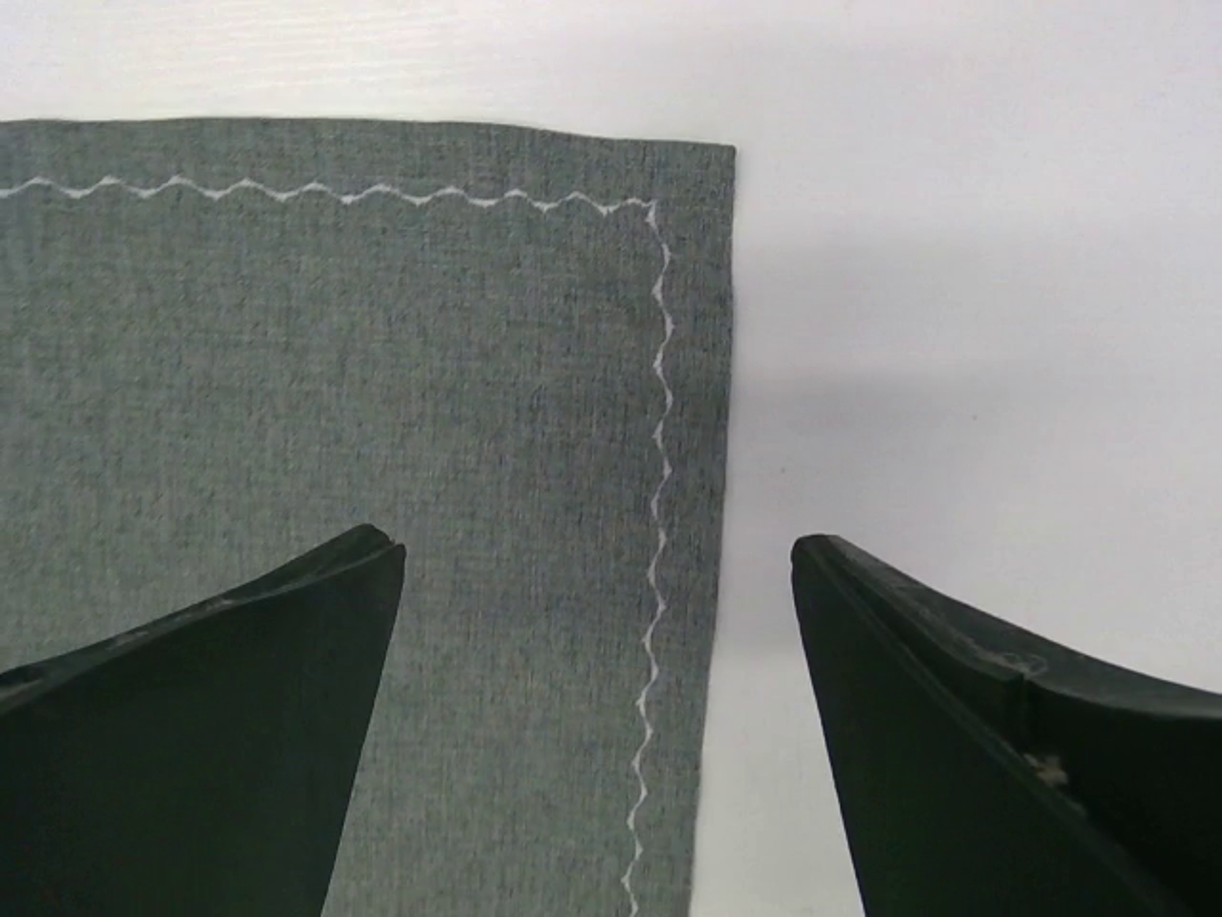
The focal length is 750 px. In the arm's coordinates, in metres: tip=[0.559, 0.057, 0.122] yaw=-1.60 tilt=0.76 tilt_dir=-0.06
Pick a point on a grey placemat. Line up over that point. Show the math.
Grey placemat: pixel (447, 335)
Going straight down, the gripper lands at: (589, 478)
Offset right in the picture ≈ -0.044 m
Offset up in the picture ≈ 0.047 m
Picture right, in the arm's axes = (cos(yaw), sin(yaw)) = (cos(-1.60), sin(-1.60)) = (-0.029, -1.000)
Picture up, in the arm's axes = (-sin(yaw), cos(yaw)) = (1.000, -0.029)
Move = offset right × picture right + offset up × picture up = -0.044 × (-0.029, -1.000) + 0.047 × (1.000, -0.029) = (0.048, 0.043) m
Target = tip + move = (0.559, 0.057) + (0.048, 0.043) = (0.607, 0.100) m
Length of the move = √(0.048² + 0.043²) = 0.064 m
Lined up before moving (within 0.02 m)? 0.064 ≥ 0.02, so no
